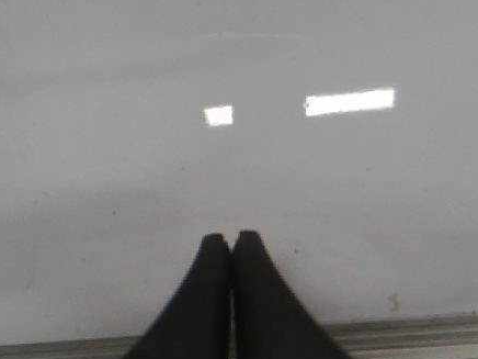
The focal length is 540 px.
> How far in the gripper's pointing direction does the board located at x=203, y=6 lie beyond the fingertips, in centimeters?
Approx. 6.2 cm.
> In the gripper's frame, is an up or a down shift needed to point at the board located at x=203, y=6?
Up.
